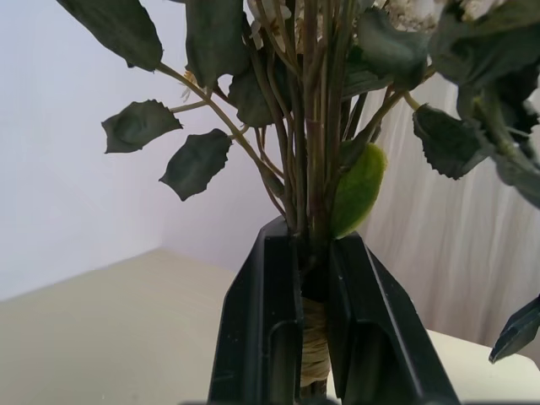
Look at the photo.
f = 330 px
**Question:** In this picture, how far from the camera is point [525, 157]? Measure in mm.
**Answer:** About 69 millimeters

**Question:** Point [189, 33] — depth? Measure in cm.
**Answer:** About 8.2 centimeters

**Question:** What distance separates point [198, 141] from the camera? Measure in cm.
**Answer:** About 10.5 centimeters

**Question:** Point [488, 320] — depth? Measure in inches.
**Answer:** About 35.6 inches

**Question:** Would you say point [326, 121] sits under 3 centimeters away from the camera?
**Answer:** Nope

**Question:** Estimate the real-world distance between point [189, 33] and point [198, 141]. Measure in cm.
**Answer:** About 3.2 centimeters

